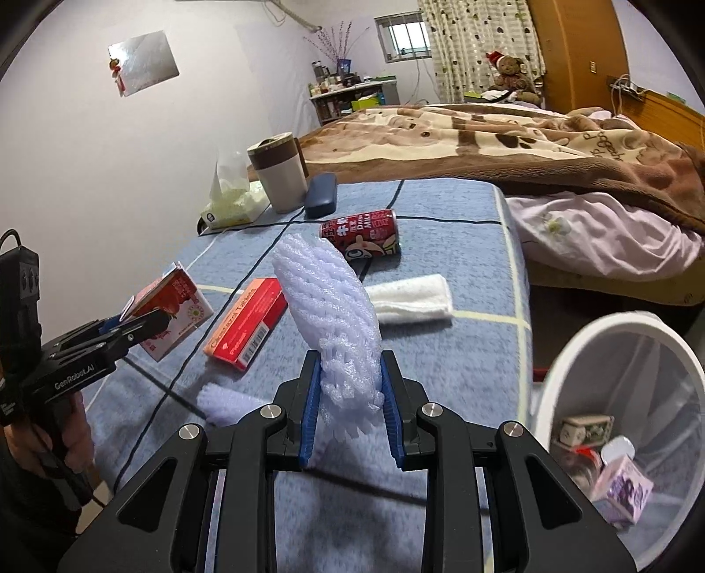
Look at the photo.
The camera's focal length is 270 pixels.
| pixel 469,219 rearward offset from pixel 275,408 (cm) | 24 |
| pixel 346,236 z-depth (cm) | 29 |
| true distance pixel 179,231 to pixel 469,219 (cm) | 144 |
